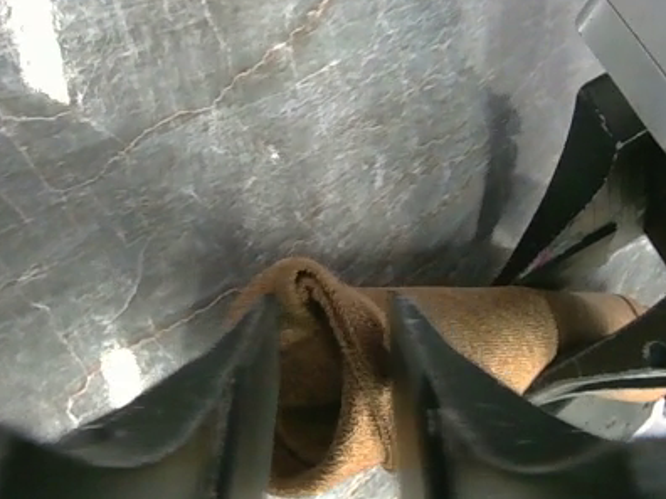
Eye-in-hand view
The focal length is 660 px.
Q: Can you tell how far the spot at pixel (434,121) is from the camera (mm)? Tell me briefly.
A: I'd say 202 mm.
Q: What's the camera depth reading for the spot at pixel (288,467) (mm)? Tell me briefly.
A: It's about 151 mm away.
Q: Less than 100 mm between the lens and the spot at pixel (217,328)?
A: Nope
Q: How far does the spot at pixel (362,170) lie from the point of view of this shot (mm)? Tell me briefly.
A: Close to 188 mm.
